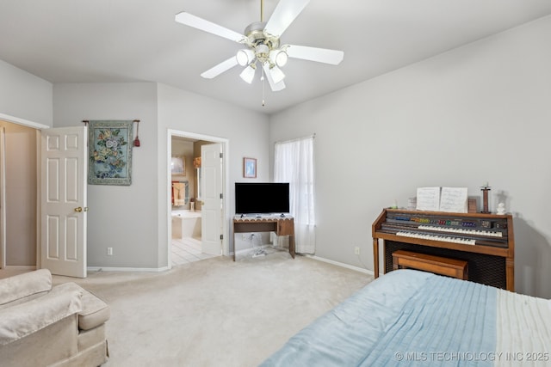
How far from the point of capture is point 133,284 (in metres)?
2.96

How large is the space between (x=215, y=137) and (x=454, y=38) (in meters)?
3.38

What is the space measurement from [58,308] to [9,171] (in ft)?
11.7

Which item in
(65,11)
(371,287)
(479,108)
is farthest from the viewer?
(479,108)

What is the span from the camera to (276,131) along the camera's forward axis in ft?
15.6

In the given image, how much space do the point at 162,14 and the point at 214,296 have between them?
281cm

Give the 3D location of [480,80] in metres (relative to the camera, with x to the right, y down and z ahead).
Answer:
(2.09, -1.05, 2.42)

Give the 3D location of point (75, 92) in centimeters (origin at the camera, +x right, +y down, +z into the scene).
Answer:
(-288, -131, 343)

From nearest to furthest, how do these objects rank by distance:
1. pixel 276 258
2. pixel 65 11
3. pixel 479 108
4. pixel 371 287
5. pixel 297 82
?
pixel 371 287
pixel 65 11
pixel 479 108
pixel 297 82
pixel 276 258

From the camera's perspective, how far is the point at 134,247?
3.44 meters

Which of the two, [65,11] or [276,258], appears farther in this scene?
[276,258]

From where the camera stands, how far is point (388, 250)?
2.88m

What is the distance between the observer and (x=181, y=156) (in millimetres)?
6488

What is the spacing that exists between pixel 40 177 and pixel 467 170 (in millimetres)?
5340

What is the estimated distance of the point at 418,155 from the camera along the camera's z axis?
9.39ft

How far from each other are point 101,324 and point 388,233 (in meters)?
2.66

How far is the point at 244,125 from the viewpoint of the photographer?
4551mm

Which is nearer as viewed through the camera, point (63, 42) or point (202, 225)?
point (63, 42)

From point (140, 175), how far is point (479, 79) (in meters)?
4.28

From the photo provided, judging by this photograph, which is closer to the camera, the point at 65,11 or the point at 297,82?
the point at 65,11

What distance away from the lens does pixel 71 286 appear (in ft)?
5.54

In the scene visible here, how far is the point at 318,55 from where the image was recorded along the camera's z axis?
186cm

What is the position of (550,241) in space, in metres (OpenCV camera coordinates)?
(2.39, 0.51, 2.07)
